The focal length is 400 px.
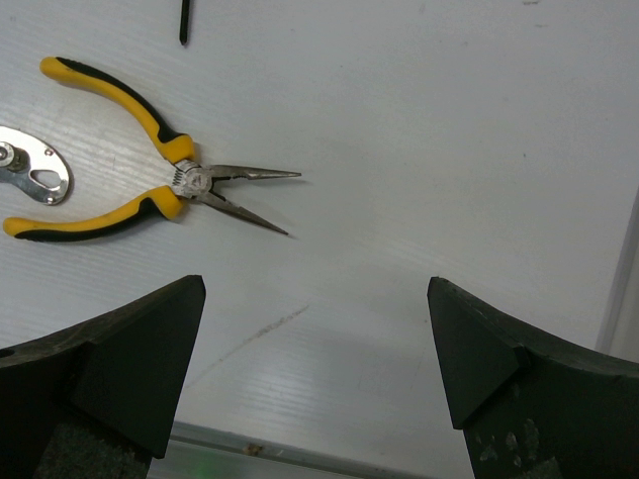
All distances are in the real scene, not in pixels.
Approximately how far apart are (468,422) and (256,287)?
0.160 meters

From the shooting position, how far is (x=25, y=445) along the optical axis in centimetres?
6.7

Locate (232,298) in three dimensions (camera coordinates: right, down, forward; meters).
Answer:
(-0.053, 0.036, 0.241)

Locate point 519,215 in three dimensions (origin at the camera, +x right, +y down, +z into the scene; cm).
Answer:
(13.7, -1.6, 26.8)

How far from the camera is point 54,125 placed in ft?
0.740

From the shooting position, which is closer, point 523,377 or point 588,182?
point 523,377

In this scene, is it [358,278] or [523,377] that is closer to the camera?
[523,377]

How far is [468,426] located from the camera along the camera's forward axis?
0.106m

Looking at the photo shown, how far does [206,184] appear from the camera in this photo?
224 mm

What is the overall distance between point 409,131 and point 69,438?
0.772 ft

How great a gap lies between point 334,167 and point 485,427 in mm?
182

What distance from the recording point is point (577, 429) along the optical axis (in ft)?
0.195

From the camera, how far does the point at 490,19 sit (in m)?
0.262

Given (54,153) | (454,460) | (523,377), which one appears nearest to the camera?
(523,377)

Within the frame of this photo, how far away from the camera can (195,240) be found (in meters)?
0.238

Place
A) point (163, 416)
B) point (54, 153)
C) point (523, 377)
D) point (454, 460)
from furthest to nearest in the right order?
point (454, 460) → point (54, 153) → point (163, 416) → point (523, 377)

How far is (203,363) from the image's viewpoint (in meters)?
0.240

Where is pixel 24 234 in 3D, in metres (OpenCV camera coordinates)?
(-0.156, -0.002, 0.212)

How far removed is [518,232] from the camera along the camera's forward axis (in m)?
0.268

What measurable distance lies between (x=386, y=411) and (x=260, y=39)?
248 mm

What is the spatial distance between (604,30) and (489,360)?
0.304 meters

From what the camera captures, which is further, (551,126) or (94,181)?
(551,126)

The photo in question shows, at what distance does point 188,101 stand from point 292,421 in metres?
0.206
